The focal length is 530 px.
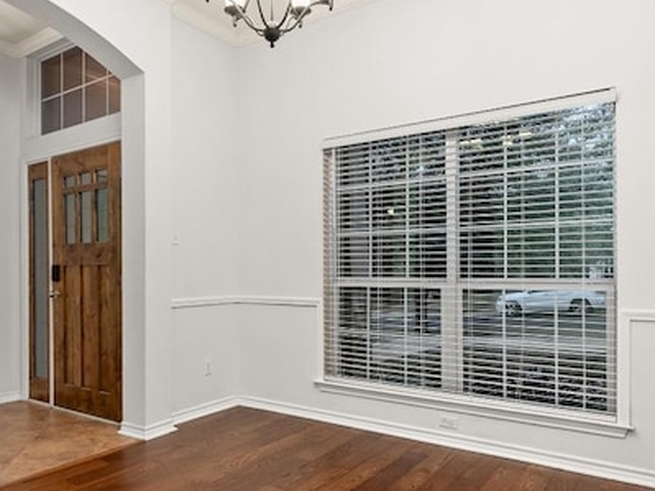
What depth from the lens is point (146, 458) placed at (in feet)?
10.0

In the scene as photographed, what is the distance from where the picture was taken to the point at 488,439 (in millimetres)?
3410

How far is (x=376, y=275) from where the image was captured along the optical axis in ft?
12.8

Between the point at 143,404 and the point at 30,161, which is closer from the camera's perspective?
the point at 143,404

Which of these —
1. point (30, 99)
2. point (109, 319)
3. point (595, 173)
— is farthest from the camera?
point (30, 99)

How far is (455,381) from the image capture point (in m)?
3.57

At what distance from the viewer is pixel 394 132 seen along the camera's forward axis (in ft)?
12.5

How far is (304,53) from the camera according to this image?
4234 millimetres

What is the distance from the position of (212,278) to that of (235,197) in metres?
0.74

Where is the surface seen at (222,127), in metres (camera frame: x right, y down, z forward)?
(-0.89, -0.99, 4.40)

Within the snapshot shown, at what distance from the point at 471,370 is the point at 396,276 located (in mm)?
796

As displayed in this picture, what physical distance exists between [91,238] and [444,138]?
2.79 metres

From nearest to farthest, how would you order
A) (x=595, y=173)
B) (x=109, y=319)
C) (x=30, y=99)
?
(x=595, y=173) → (x=109, y=319) → (x=30, y=99)

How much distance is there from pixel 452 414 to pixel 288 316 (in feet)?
4.71

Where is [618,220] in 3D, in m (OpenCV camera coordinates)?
(1.55, -0.12, 3.11)

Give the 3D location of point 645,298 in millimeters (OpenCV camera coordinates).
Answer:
(1665, 289, 3031)

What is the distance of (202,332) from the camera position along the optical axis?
411 centimetres

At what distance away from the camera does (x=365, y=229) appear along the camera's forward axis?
3.95m

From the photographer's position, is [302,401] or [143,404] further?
[302,401]

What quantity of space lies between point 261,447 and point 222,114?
2683mm

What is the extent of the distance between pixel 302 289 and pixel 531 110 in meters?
1.97

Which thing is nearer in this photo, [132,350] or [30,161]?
[132,350]

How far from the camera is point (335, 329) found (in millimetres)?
4057
